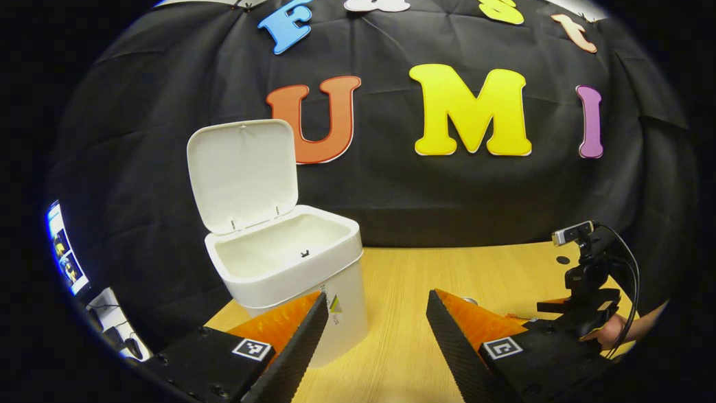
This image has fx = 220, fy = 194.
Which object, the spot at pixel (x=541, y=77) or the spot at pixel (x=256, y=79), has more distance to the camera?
spot at pixel (x=256, y=79)
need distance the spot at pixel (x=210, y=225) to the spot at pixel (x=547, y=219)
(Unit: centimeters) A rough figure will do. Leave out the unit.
89
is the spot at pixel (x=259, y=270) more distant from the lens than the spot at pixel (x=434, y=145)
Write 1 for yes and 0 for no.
0
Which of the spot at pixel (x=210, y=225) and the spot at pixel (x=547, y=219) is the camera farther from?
spot at pixel (x=547, y=219)
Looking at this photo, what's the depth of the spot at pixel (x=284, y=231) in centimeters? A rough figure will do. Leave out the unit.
40
